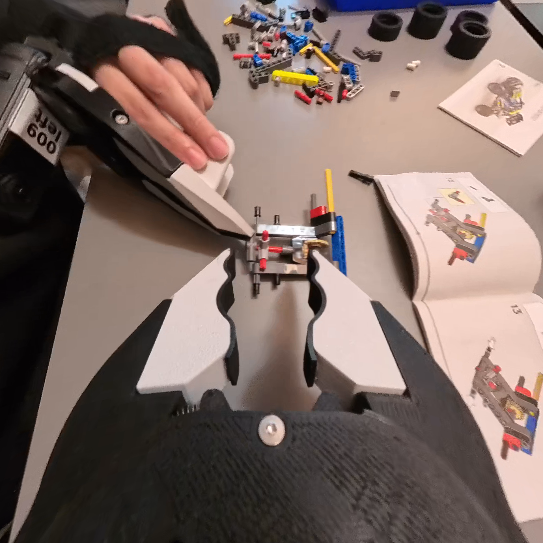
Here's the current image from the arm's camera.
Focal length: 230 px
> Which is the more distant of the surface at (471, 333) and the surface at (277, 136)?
the surface at (277, 136)
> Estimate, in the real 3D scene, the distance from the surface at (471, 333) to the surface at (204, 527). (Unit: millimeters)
roughly 213 millimeters
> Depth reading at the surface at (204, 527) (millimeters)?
roughly 38 millimeters
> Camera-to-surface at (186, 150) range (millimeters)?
roughly 150 millimeters
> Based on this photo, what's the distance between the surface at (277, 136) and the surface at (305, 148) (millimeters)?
roughly 33 millimeters
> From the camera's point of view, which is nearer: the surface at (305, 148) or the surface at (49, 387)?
the surface at (49, 387)
